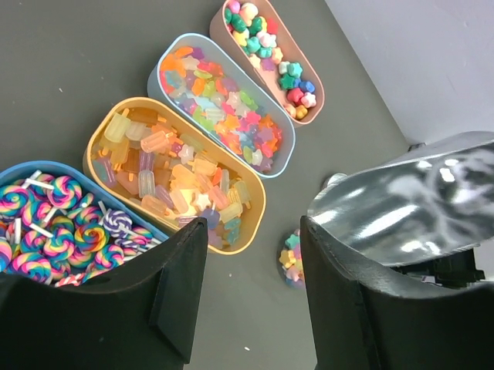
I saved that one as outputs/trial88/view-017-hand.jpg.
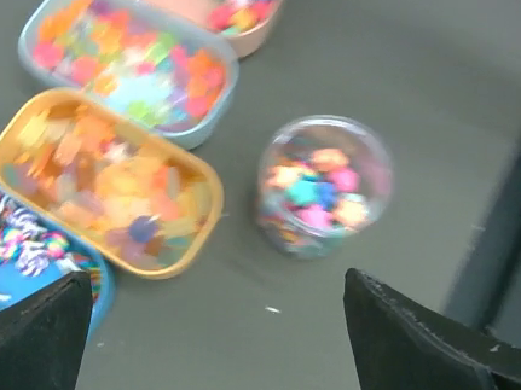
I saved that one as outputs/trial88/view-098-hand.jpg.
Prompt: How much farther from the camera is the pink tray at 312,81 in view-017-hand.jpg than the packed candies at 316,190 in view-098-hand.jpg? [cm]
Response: 9.6

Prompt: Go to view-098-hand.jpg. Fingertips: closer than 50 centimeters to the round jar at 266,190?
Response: yes

